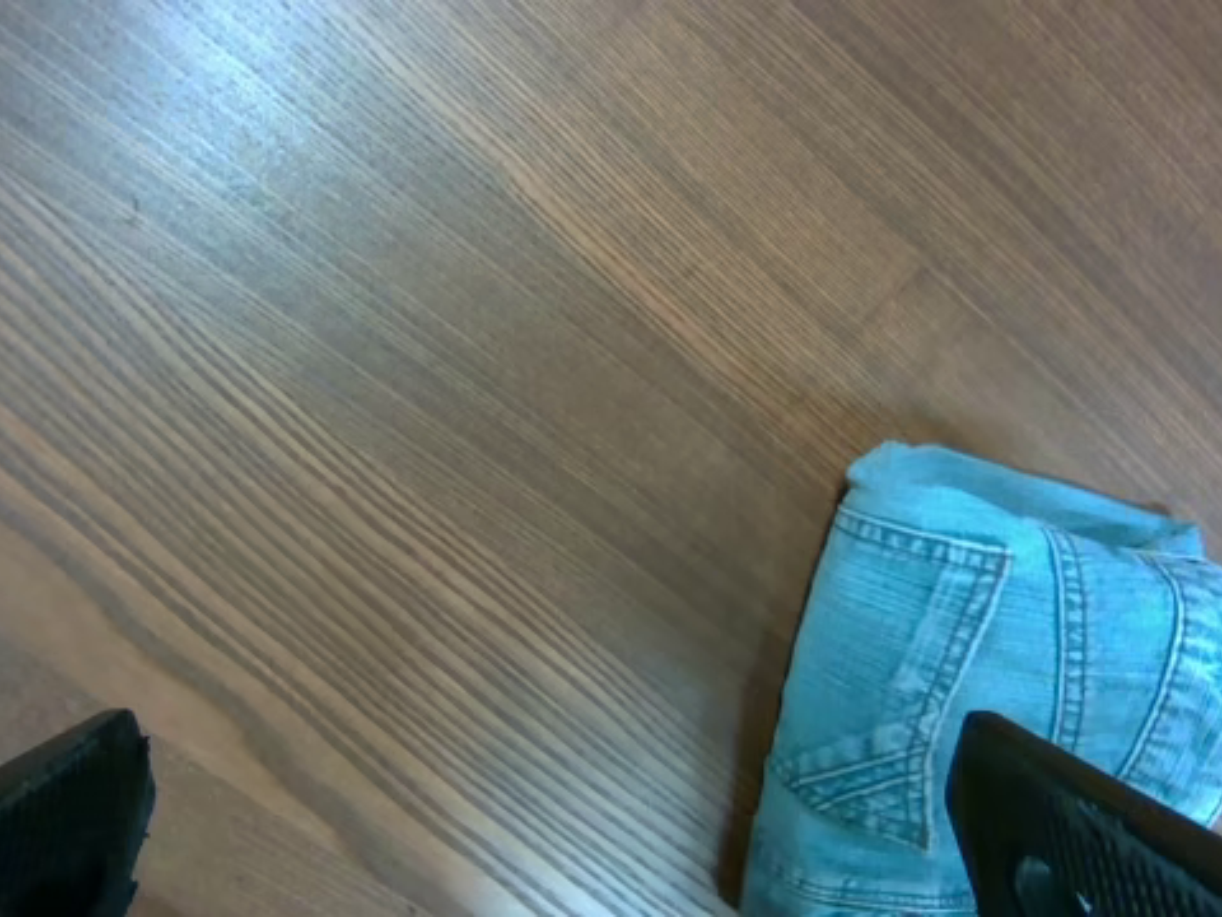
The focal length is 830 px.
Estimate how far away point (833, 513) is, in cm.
37.9
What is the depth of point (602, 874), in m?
0.391
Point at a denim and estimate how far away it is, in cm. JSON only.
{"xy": [1022, 599], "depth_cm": 32.2}
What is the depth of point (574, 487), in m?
0.361
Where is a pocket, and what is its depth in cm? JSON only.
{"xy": [907, 584], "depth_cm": 33.4}
